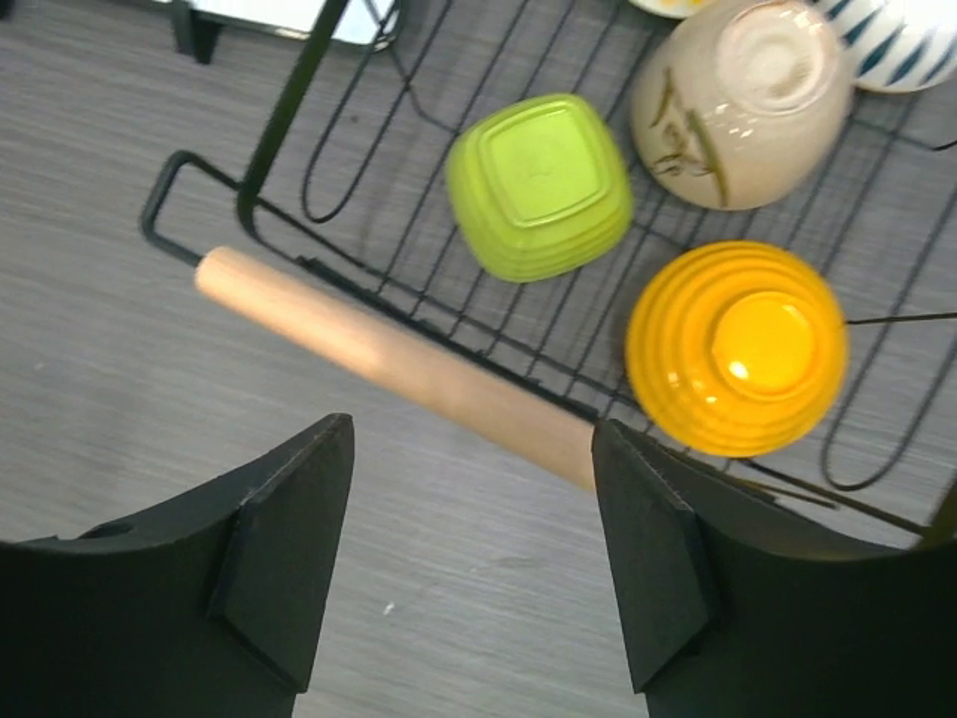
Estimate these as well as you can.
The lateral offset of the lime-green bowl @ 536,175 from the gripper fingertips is 3 cm to the right.
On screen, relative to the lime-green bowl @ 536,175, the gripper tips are lower.
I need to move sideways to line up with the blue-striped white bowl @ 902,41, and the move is 23 cm to the right.
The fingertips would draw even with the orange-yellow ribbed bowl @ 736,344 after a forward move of 12 cm.
